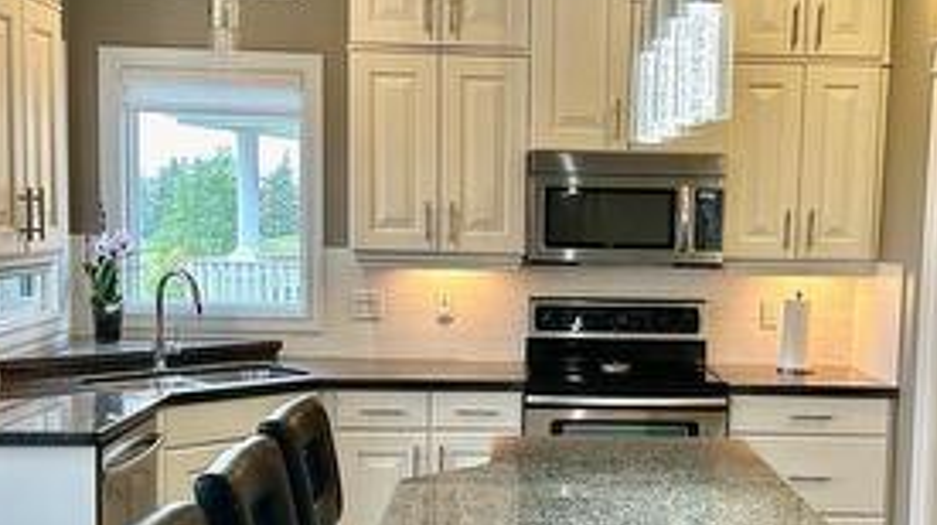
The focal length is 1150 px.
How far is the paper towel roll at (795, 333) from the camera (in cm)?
471.1
